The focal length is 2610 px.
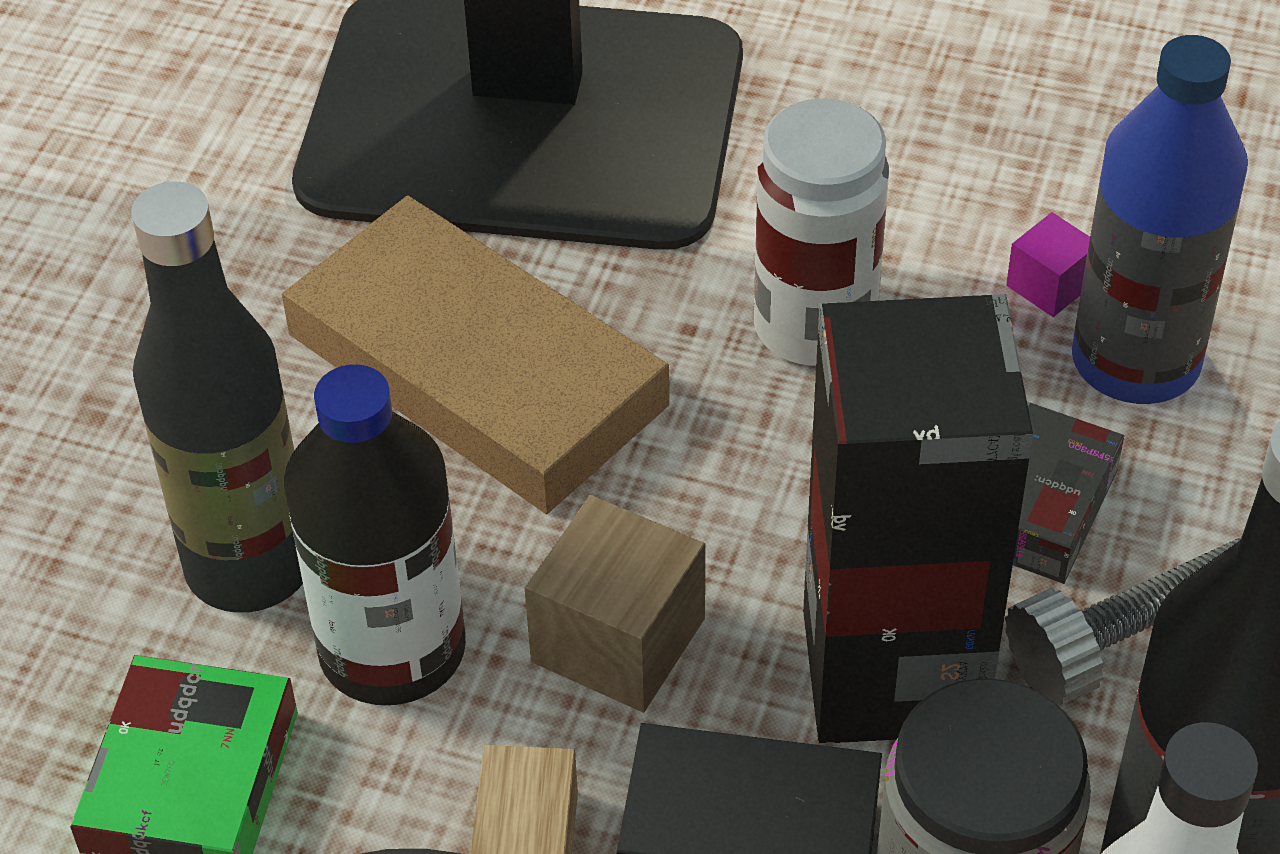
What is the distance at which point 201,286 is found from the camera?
1040mm

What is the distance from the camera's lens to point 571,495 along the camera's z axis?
1.222 m

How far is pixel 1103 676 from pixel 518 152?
1.411 ft

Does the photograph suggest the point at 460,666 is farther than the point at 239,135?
No

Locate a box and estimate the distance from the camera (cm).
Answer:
(479,352), 123.7 cm

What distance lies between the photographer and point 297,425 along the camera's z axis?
4.107 feet

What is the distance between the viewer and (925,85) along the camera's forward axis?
1.394m

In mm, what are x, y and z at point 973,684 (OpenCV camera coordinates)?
(130, 101, 1021)

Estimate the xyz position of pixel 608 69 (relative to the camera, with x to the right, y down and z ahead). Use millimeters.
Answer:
(-17, -191, 1392)

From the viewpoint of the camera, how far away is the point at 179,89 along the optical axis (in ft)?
4.601

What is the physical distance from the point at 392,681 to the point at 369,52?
1.357ft

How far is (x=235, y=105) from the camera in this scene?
1.394m

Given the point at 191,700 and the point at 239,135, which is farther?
the point at 239,135

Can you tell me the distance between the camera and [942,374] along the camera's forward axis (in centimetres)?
99.2

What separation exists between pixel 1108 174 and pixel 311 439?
0.378 m

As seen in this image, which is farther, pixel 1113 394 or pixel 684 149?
pixel 684 149

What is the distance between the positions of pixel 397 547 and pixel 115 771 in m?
0.157

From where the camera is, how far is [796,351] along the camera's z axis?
1257 mm
